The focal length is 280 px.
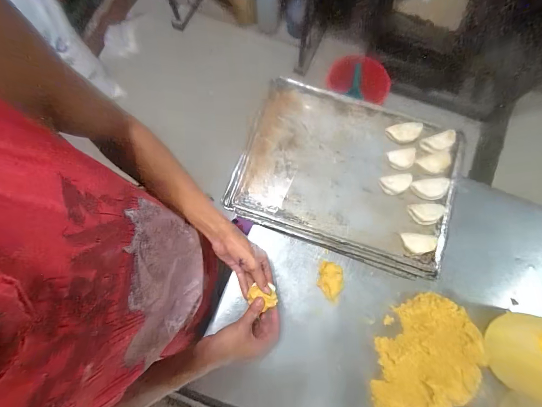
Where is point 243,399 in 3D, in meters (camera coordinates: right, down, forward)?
(-0.055, 0.391, 0.560)

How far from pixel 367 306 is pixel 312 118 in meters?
0.436

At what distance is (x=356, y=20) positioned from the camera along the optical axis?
1.568 metres

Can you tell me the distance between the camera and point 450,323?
1.775ft

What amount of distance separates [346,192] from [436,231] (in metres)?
0.206

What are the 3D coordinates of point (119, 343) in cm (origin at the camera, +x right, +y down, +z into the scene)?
(-15.9, 14.7, 29.5)

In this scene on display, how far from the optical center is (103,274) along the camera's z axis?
0.256 meters

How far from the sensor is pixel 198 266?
49.7 cm

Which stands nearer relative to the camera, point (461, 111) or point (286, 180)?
point (286, 180)

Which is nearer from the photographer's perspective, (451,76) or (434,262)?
(434,262)

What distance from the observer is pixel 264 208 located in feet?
1.988

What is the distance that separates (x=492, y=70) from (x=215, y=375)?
177.8cm

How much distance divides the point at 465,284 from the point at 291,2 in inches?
65.35

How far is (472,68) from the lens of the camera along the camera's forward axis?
142.5cm

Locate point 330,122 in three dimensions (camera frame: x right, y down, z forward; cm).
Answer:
(13.8, -18.7, 64.8)

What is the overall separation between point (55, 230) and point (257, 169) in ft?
1.458

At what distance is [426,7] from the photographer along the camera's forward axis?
4.230 ft

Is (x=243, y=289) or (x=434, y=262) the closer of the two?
(x=243, y=289)

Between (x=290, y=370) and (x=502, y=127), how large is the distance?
1.675m

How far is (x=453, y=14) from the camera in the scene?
127.5 cm

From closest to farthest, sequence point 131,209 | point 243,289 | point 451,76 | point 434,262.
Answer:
point 131,209 < point 243,289 < point 434,262 < point 451,76

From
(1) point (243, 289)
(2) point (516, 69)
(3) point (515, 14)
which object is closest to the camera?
(1) point (243, 289)

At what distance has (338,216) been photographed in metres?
0.608
